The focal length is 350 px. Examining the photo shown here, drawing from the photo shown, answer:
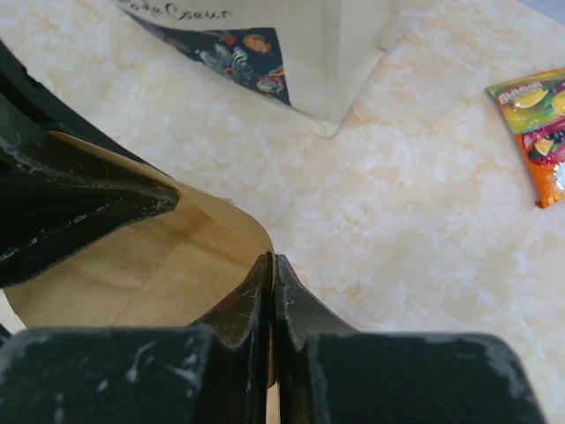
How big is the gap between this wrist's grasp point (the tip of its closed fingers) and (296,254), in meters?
0.25

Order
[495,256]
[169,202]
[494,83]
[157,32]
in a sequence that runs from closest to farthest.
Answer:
[169,202] → [157,32] → [495,256] → [494,83]

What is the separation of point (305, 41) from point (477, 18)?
299 millimetres

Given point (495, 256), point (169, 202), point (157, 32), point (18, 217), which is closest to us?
point (18, 217)

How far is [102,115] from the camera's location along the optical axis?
44.6cm

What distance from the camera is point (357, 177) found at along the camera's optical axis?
409mm

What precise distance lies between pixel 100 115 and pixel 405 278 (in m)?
0.43

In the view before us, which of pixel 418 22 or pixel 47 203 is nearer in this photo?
pixel 47 203

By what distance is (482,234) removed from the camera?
387mm

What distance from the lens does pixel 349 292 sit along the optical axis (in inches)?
15.12

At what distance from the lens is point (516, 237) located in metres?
0.38

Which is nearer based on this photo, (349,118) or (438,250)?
(438,250)

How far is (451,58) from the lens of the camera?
1.413ft

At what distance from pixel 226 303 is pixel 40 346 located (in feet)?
0.20

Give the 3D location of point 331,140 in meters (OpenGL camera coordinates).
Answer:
(0.060, 0.091, -0.420)

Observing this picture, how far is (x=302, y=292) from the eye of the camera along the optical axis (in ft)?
0.33

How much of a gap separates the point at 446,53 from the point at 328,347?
49.8 cm

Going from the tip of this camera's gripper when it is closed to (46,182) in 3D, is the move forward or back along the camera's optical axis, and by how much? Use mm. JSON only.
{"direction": "back", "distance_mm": 41}

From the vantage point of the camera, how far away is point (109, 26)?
472 millimetres

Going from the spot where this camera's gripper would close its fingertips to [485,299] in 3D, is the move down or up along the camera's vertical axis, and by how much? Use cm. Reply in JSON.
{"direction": "down", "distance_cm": 7.1}

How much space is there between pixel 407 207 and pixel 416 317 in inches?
4.84

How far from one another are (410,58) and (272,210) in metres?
0.26

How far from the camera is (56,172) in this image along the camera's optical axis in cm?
10.4

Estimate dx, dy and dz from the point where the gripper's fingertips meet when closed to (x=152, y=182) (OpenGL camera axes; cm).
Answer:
(-5.4, 3.5, -0.4)

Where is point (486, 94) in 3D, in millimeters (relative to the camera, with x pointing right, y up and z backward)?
(250, 146, -418)

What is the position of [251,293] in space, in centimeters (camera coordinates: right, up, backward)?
(-0.9, -2.2, -9.8)

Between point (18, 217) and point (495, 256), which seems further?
point (495, 256)
